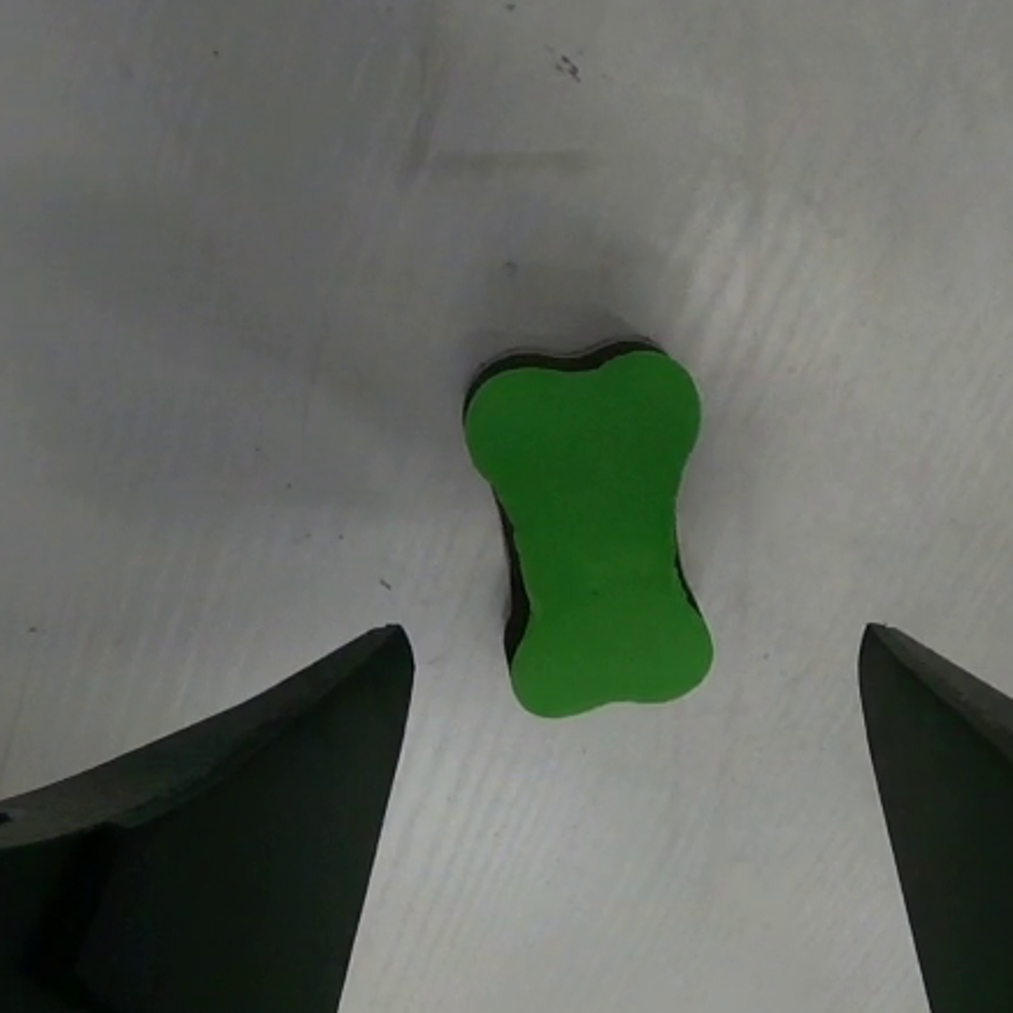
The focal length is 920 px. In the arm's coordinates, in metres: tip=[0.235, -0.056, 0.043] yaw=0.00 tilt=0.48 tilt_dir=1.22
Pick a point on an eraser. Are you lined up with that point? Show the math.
Eraser: at (593, 535)
Where the gripper would land: (581, 580)
Error right in the picture ≈ 0.003 m
Error up in the picture ≈ 0.010 m
Picture right, in the arm's axes = (cos(yaw), sin(yaw)) = (cos(0.00), sin(0.00)) = (1.000, 0.000)
Picture up, in the arm's axes = (-sin(yaw), cos(yaw)) = (0.000, 1.000)
Move = error right × picture right + error up × picture up = 0.003 × (1.000, 0.000) + 0.010 × (0.000, 1.000) = (0.003, 0.010) m
Target = tip + move = (0.235, -0.056) + (0.003, 0.010) = (0.238, -0.046) m
Distance to move = √(0.003² + 0.010²) = 0.010 m
Lined up (within 0.02 m)? 0.010 < 0.02, so yes
